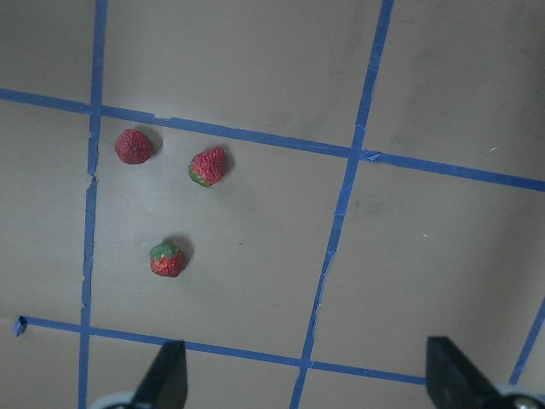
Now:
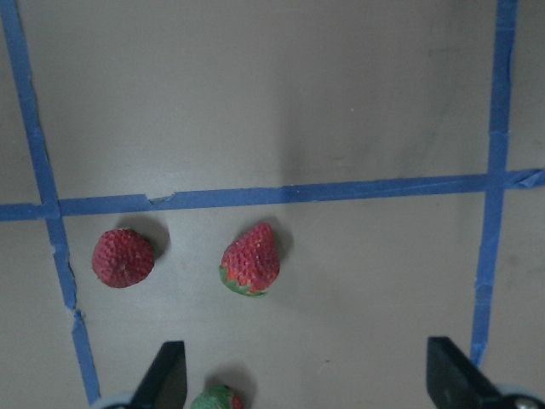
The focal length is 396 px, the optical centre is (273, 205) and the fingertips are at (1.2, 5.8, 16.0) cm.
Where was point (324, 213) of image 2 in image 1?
[256, 150]
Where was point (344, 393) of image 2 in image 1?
[246, 266]
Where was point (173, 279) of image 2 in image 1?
[158, 169]
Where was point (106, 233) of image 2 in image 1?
[127, 129]
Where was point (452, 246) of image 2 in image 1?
[325, 187]
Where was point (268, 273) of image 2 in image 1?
[216, 172]
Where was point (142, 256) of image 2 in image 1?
[146, 147]
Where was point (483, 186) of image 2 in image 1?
[347, 155]
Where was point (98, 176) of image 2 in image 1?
[129, 97]
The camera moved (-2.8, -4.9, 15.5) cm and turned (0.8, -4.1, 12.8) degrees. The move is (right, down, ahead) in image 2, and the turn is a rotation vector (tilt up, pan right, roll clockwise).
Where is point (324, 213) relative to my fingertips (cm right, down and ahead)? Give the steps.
Same point in image 1: (256, 150)
Lens distortion: small
With the camera's turn undone = (256, 150) rotated by (-0.8, 4.1, -12.8) degrees = (273, 158)
Disparity in y = 158 - 213 = -55 px
Pixels from centre = 158 - 205 = -47 px
Depth = (focal length × move down - pixels from centre × move ahead) / disparity = (396 × (-4.9) - (-47) × 15.5) / (-55) = (-1940.4 - (-728.5)) / (-55) = -1211.9 / (-55) = 22.0 cm
Right of the camera = (x - centre x) × depth / focal length = (324 - 273) × 22.0 / 396 = 2.8 cm
Down from the camera = (y - centre y) × depth / focal length = (213 - 205) × 22.0 / 396 = 0.4 cm
From the fingertips = (right, down, depth) - fingertips = (2.8, 0.4, 22.0) - (1.2, 5.8, 16.0) = (1.6, -5.4, 6.0) cm
Between the fingers? no
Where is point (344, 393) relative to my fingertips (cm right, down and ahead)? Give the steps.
Same point in image 1: (246, 266)
Lens distortion: small
With the camera's turn undone = (246, 266) rotated by (-0.8, 4.1, -12.8) degrees = (289, 273)
Disparity in y = 273 - 393 = -120 px
Pixels from centre = 273 - 205 = 68 px
Depth = (focal length × move down - pixels from centre × move ahead) / disparity = (396 × (-4.9) - 68 × 15.5) / (-120) = (-1940.4 - 1054) / (-120) = -2994.4 / (-120) = 25.0 cm
Right of the camera = (x - centre x) × depth / focal length = (344 - 273) × 25.0 / 396 = 4.5 cm
Down from the camera = (y - centre y) × depth / focal length = (393 - 205) × 25.0 / 396 = 11.9 cm
From the fingertips = (right, down, depth) - fingertips = (4.5, 11.9, 25.0) - (1.2, 5.8, 16.0) = (3.3, 6.1, 9.0) cm
Between the fingers? no
